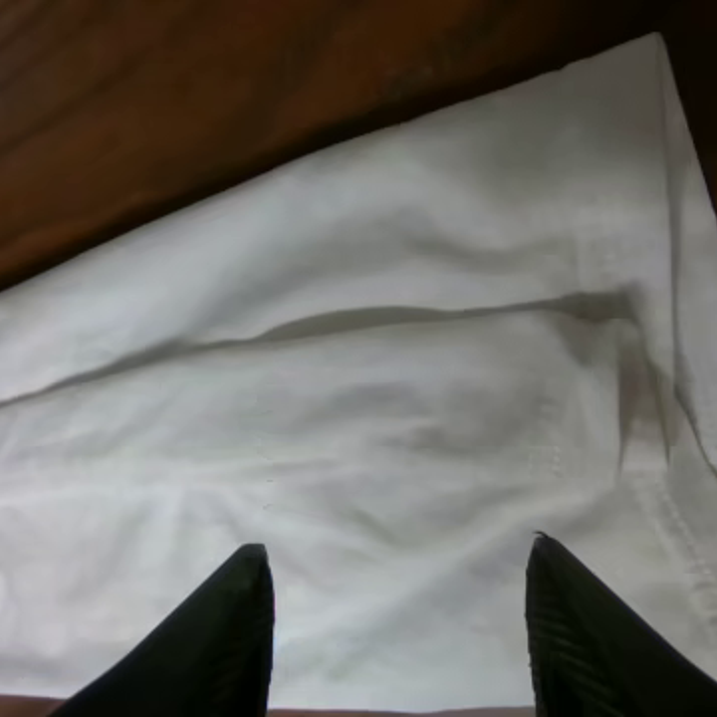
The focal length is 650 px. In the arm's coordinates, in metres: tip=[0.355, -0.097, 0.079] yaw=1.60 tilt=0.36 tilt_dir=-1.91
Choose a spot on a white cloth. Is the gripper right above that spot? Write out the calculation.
White cloth: at (397, 365)
Going straight down, the gripper lands at: (506, 392)
Offset right in the picture ≈ -0.032 m
Offset up in the picture ≈ 0.004 m
Picture right, in the arm's axes = (cos(yaw), sin(yaw)) = (cos(1.60), sin(1.60)) = (-0.029, 1.000)
Picture up, in the arm's axes = (-sin(yaw), cos(yaw)) = (-1.000, -0.029)
Move = offset right × picture right + offset up × picture up = -0.032 × (-0.029, 1.000) + 0.004 × (-1.000, -0.029) = (-0.003, -0.032) m
Goal = tip + move = (0.355, -0.097) + (-0.003, -0.032) = (0.352, -0.129) m
Distance to move = √((-0.003)² + (-0.032)²) = 0.032 m
Lined up (within 0.02 m)? 0.032 ≥ 0.02, so no
